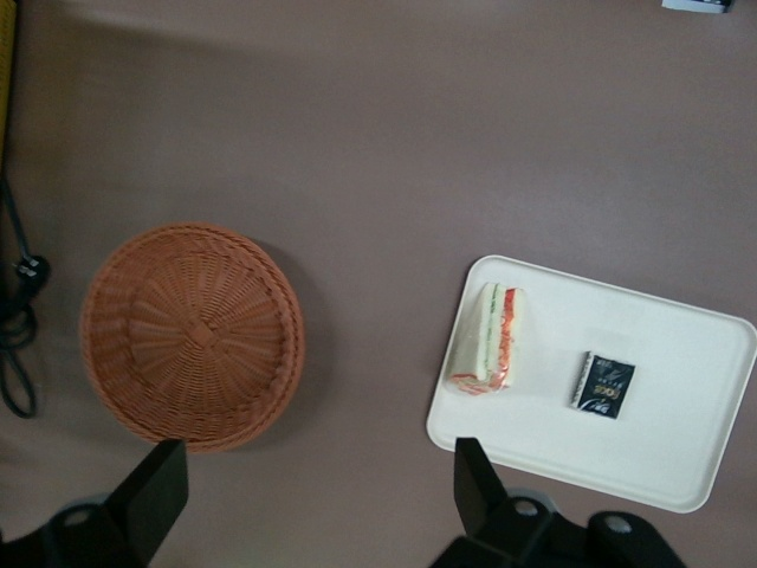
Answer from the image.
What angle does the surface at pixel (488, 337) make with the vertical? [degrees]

47

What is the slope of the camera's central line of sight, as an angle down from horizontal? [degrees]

84

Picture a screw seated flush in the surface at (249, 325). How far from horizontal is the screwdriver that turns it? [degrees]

89

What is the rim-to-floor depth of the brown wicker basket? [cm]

4.5

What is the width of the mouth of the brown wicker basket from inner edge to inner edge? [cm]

27.6

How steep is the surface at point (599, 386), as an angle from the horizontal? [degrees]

5

